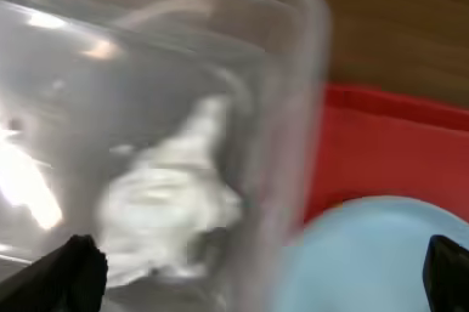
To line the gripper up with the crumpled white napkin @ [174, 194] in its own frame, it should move 1.9in to the left and 2.3in down.
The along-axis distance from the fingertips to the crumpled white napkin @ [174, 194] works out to 4.0in.
